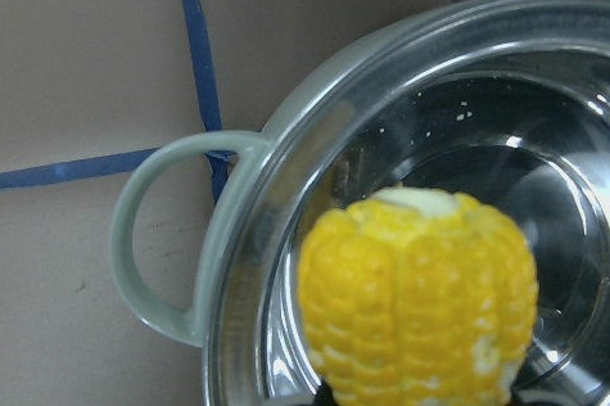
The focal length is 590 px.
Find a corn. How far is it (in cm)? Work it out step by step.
Location: (420, 289)
Endpoints: (303, 323), (533, 323)
Span in pixels = 533 - 303 = 230 px
Actual span ≈ 4.7 cm
Distance from the camera = focal length · actual span / span in pixels = 590 · 4.7 / 230 = 12.1 cm
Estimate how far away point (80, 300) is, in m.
0.307
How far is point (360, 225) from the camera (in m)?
0.123
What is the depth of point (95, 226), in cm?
30.4
